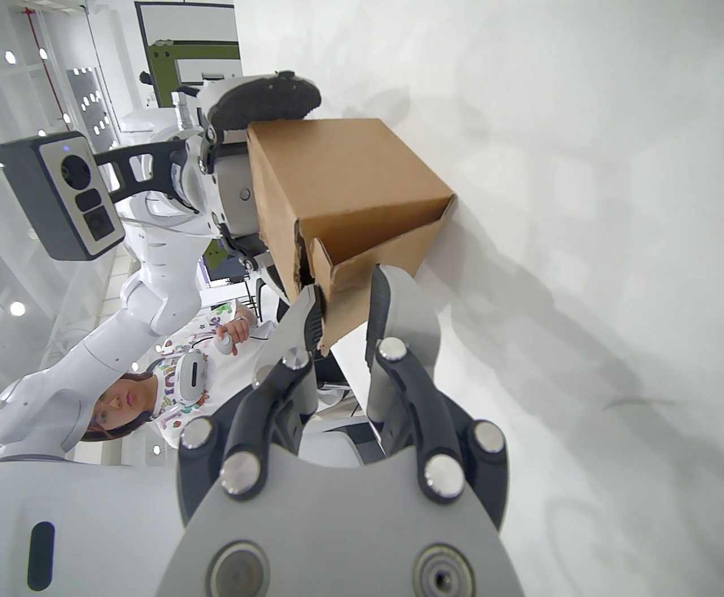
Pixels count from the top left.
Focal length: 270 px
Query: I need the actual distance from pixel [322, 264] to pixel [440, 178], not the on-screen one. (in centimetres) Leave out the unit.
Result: 7.4
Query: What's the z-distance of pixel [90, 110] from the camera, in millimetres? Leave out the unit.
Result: 4353
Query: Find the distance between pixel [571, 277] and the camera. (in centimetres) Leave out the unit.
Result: 8.9
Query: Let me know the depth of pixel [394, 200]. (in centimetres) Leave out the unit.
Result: 11.6
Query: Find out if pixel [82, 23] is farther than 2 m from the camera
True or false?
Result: true
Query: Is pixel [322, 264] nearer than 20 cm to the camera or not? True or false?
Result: true
